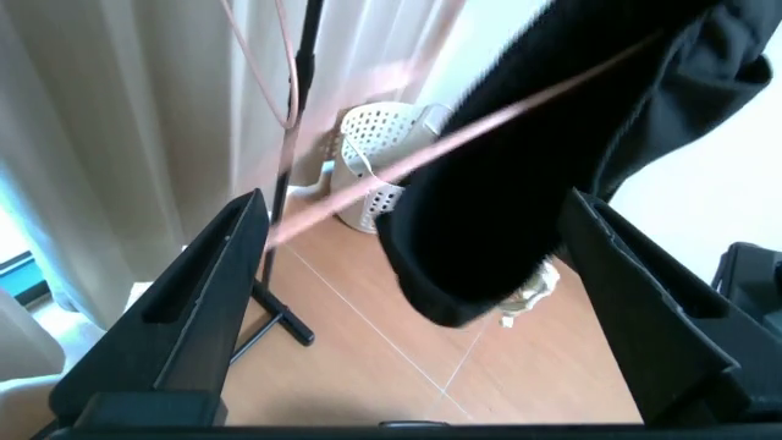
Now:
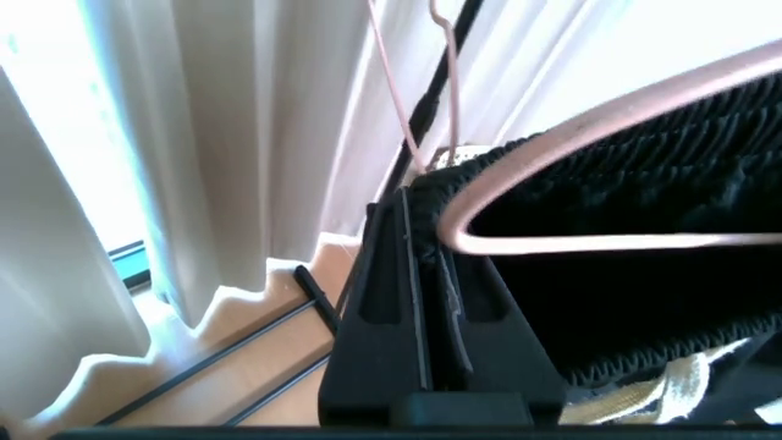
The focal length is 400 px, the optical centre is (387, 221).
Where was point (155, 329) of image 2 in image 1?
[67, 340]
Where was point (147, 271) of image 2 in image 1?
[43, 283]
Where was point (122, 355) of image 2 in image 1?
[33, 376]
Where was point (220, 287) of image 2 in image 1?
[135, 285]
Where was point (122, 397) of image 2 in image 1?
[42, 419]
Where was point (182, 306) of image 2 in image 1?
[92, 310]
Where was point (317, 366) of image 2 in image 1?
[253, 342]
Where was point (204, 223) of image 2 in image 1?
[97, 219]
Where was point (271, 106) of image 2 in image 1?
[146, 84]
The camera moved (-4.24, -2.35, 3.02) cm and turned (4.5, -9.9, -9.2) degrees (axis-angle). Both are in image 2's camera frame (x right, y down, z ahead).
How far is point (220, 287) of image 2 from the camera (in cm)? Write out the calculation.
Same point in image 1: (135, 285)
Lens distortion: small
With the camera's turn undone = (135, 285) rotated by (-4.5, 9.9, 9.2) degrees = (212, 278)
Shift in y = 278 − 287 = -9 px, too small to triangulate
Depth ≈ 110.9 cm
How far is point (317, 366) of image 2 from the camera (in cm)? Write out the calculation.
Same point in image 1: (253, 342)
Lens distortion: small
With the camera's turn undone = (253, 342) rotated by (-4.5, 9.9, 9.2) degrees = (304, 353)
Shift in x = 304 − 317 = -13 px
Pixels from centre = 304 − 387 = -83 px
Depth = (focal length × move right − pixels from centre × move ahead) / shift = (400 × (-4.24) − (-83) × 3.02) / (-13) = (-1696 − (-250.66)) / (-13) = -1445.34 / (-13) = 111.2 cm
